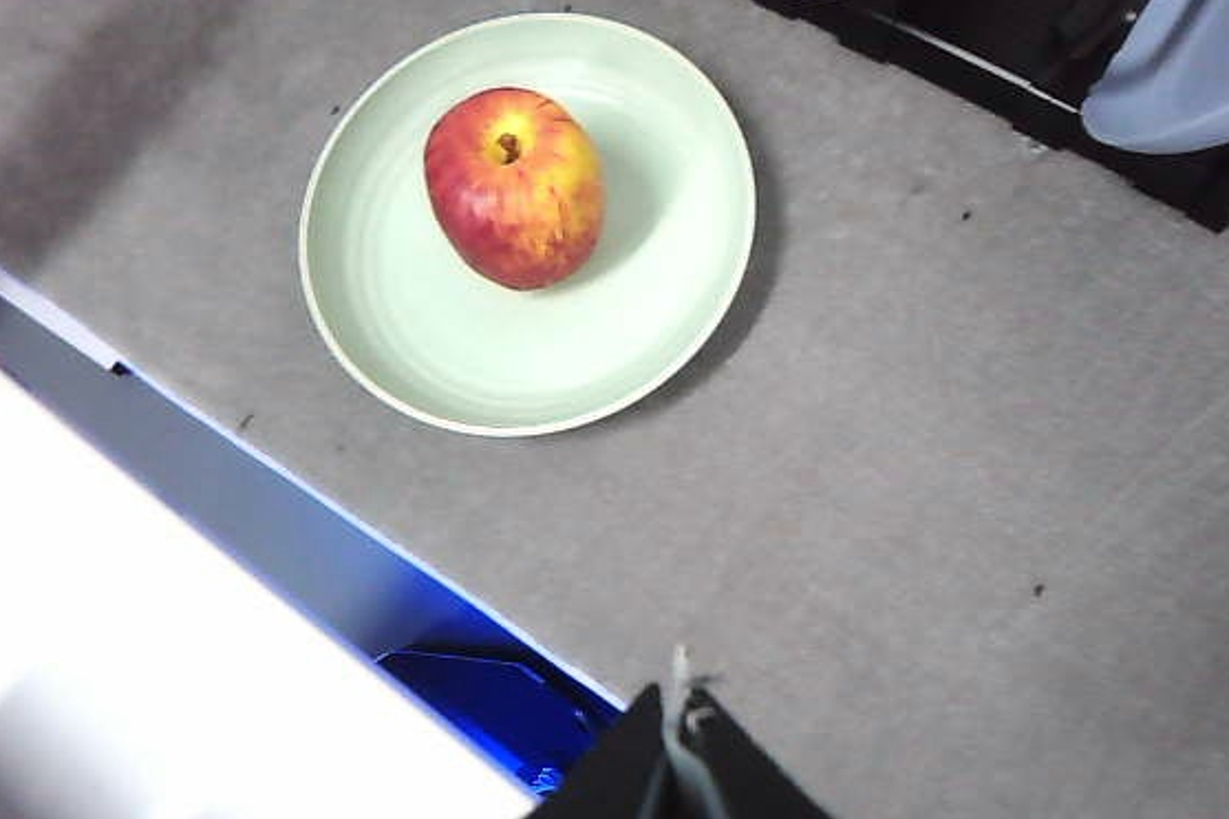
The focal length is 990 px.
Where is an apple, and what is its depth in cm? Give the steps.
Position in the image: (515, 184)
Opposite edges: (440, 226), (592, 150)
Size in the image = √((592 − 440)² + (226 − 150)²) = 170 px
Physical size ≈ 6.7 cm
Distance from the camera = focal length × physical size ÷ size in the image = 990 × 6.7 ÷ 170 = 39.0 cm
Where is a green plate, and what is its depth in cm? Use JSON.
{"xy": [636, 279], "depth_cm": 43.7}
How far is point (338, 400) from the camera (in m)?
0.443
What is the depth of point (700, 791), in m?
0.100
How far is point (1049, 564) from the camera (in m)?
0.395
